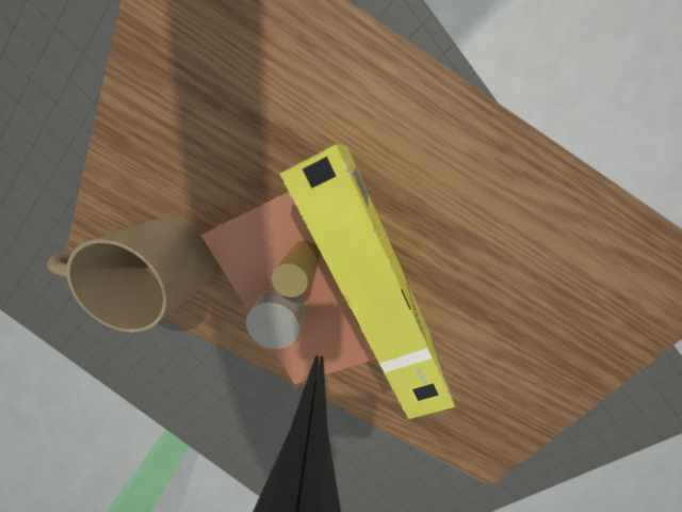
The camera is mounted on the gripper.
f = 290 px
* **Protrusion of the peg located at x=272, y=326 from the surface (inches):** 1
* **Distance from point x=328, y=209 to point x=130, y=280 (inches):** 8
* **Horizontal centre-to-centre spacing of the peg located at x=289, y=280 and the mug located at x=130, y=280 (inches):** 5
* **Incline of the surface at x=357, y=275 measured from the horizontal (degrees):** 0
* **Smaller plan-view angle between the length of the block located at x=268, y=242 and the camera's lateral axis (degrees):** 65
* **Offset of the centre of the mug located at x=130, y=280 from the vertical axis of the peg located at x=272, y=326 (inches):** 5
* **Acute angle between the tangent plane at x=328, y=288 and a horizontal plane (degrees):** 0
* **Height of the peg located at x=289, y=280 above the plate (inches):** 2
